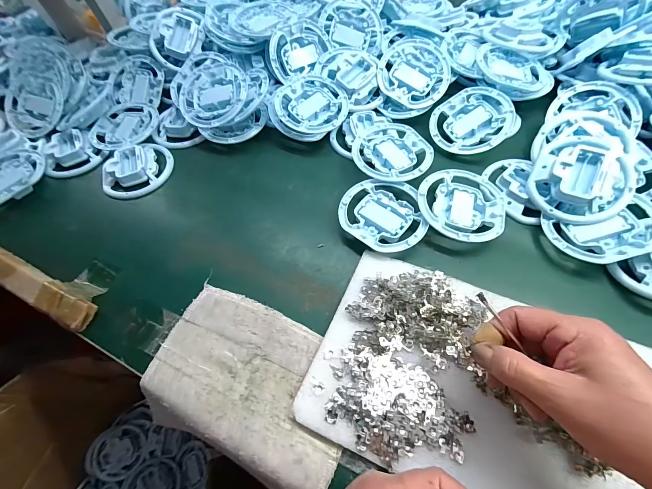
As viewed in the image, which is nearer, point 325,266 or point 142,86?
point 325,266

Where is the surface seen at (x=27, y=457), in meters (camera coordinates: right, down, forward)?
(-0.563, 0.402, 0.577)

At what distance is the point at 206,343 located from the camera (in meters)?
0.31

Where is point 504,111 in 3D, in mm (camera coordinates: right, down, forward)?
(246, -183, 421)

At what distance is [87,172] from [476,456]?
605 millimetres

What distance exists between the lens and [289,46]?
1.584ft

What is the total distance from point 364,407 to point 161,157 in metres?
0.45

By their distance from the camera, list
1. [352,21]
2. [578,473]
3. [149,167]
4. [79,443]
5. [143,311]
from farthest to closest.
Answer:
[79,443] > [352,21] > [149,167] > [143,311] > [578,473]

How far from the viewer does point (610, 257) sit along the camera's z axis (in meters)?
0.32

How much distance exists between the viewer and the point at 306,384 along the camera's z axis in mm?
278

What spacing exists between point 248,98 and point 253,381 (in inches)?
15.08

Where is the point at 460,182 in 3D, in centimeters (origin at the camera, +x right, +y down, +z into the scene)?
(17.2, -7.9, 39.0)

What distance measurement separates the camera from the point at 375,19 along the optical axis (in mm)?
510

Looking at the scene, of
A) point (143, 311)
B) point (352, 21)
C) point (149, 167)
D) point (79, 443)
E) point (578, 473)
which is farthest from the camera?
point (79, 443)

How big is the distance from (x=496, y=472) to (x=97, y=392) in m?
0.79

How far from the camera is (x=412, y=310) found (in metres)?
0.30

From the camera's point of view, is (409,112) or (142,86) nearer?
(409,112)

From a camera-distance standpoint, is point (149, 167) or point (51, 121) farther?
point (51, 121)

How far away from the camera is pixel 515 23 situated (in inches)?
19.22

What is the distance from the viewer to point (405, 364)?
0.940 ft

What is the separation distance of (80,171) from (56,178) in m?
0.04

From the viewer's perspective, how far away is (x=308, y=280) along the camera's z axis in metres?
0.35

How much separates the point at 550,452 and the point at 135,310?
16.57 inches
